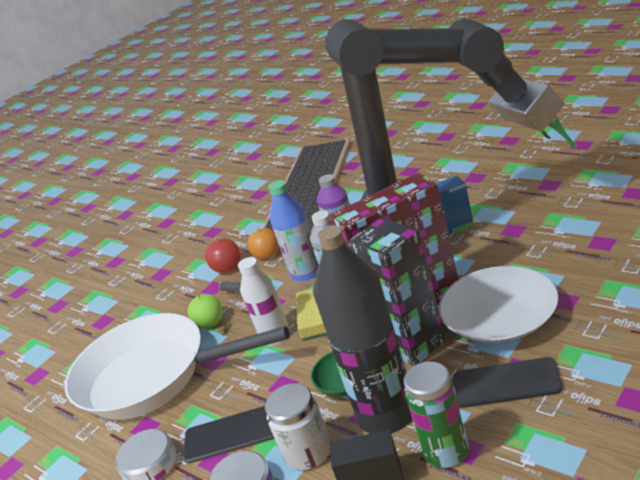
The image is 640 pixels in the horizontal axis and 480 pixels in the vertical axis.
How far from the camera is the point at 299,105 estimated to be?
86.91 inches

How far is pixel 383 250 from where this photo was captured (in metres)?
1.056

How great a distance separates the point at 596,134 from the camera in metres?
1.593

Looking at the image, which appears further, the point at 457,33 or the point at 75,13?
the point at 75,13

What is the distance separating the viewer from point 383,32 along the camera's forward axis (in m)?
1.146

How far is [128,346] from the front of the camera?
1387 mm

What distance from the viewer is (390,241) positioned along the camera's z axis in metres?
1.070

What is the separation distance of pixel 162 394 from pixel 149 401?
0.023 meters

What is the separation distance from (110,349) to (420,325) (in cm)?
58.7

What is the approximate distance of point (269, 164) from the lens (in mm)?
1917

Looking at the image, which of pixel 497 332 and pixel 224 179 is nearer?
pixel 497 332

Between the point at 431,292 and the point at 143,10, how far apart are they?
9.756 feet

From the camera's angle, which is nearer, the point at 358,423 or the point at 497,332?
the point at 358,423

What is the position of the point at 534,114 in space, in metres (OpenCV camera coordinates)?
(0.347, -0.203, 1.229)

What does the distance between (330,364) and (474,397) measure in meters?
0.241

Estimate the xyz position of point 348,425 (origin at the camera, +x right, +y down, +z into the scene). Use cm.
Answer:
(4.1, 26.5, 108.6)

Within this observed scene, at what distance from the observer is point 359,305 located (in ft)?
3.081
